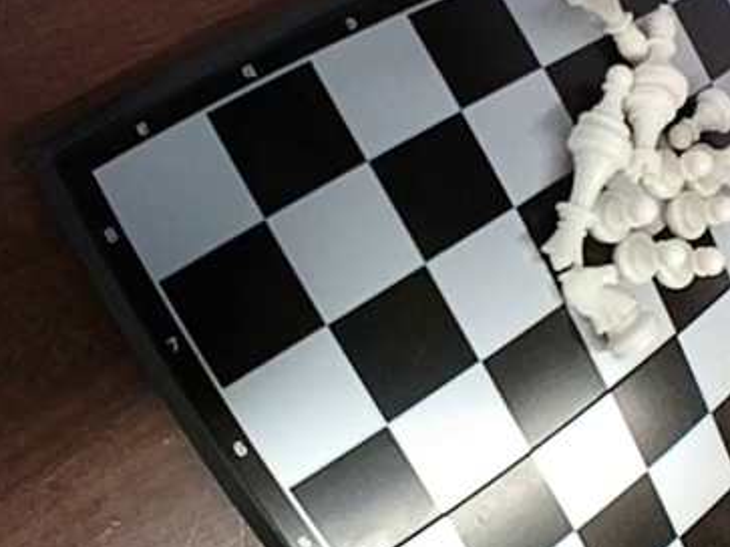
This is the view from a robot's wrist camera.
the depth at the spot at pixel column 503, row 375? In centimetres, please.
18.8 cm.
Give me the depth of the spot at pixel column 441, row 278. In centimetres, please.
18.3 cm.
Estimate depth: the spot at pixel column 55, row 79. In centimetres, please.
17.3 cm.
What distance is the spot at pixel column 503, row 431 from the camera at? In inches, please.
7.4 in.
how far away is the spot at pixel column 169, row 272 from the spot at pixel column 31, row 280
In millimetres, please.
43 mm.
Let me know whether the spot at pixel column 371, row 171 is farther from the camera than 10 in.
No.
